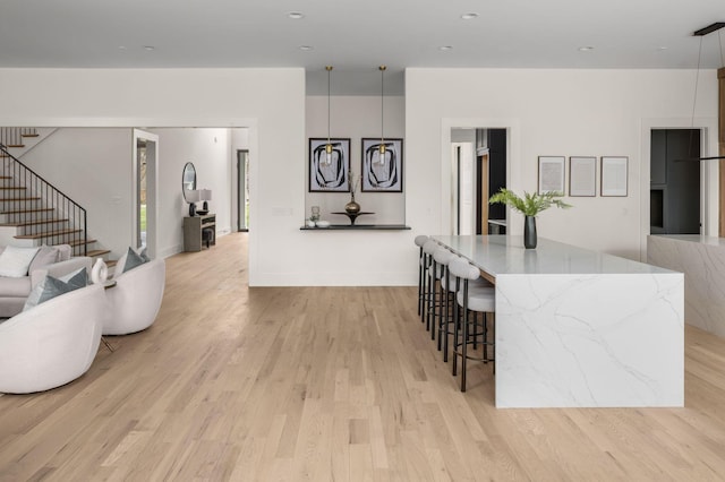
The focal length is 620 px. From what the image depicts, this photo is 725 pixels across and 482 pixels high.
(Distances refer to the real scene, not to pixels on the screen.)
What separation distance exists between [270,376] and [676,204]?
700cm

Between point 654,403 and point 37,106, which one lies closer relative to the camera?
point 654,403

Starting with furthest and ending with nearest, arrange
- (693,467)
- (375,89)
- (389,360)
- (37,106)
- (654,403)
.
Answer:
(375,89) → (37,106) → (389,360) → (654,403) → (693,467)

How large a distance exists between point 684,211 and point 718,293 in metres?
3.97

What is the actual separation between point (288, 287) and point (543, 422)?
5008 millimetres

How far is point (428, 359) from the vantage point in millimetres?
4406

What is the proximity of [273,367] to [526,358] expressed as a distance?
67.7 inches

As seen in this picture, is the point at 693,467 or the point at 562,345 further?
the point at 562,345

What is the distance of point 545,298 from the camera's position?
133 inches

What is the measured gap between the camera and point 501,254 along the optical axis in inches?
177

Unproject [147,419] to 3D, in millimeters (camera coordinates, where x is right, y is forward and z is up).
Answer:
(-1112, 3211, -924)

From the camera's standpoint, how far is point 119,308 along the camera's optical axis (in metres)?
4.93

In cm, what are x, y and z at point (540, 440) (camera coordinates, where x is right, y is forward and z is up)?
(84, 292, -94)

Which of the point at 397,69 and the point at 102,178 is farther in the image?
the point at 102,178

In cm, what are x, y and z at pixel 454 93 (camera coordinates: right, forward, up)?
(115, 775, 185)

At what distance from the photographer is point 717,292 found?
5.17 m

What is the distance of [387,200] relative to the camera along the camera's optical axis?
33.4 ft

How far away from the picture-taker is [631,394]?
340 centimetres

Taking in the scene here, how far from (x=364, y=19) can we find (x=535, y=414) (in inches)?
152

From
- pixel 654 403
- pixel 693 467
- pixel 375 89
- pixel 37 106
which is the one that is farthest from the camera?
pixel 375 89

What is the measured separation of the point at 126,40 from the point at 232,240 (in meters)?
8.90

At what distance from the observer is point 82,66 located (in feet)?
24.8

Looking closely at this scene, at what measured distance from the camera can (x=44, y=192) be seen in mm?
9852
